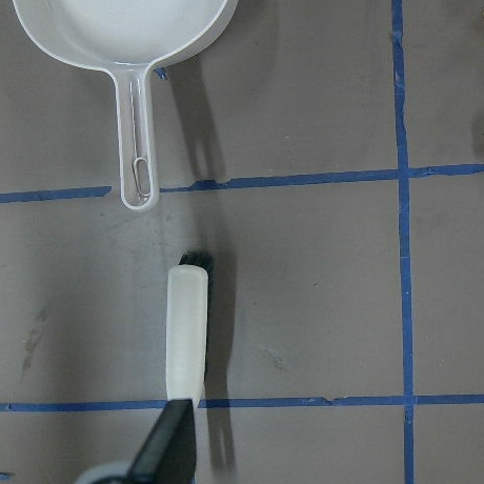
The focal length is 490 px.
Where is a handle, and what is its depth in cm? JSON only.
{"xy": [136, 146], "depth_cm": 42.7}
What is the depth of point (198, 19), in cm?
48.1
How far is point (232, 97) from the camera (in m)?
0.489
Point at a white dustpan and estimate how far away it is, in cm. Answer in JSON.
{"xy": [124, 28], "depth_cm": 48.7}
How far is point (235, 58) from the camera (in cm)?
48.4
